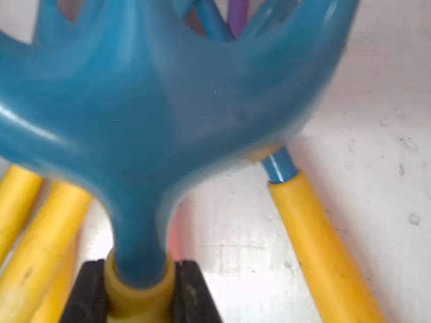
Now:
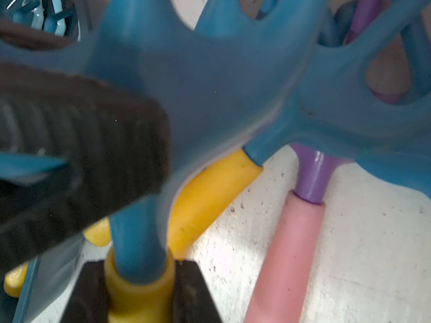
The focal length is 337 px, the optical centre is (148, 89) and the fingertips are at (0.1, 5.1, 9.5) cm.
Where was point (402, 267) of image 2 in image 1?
[251, 218]
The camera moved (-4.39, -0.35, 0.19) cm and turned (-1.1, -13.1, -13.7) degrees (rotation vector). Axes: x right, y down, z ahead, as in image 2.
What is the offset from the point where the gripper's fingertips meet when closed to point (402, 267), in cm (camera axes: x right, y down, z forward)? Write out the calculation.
In image 1: (251, 218)
Lens distortion: small
Without the rotation = (251, 218) rotated by (1.1, 13.1, 13.7) degrees = (304, 254)
Parallax in x = 304 - 402 = -98 px
Pixels from centre = 304 - 148 = 156 px
Depth = (focal length · move right - pixels from centre · move ahead) / parallax = (337 · (-4.39) - 156 · 0.19) / (-98) = (-1479.43 - 29.64) / (-98) = -1509.07 / (-98) = 15.4 cm
Right of the camera ≈ 11.6 cm
Down from the camera ≈ 7.6 cm
From the fingertips = (right, down, depth) - fingertips = (11.6, 7.6, 15.4) - (0.1, 5.1, 9.5) = (11.5, 2.5, 5.9) cm
Between the fingers? no
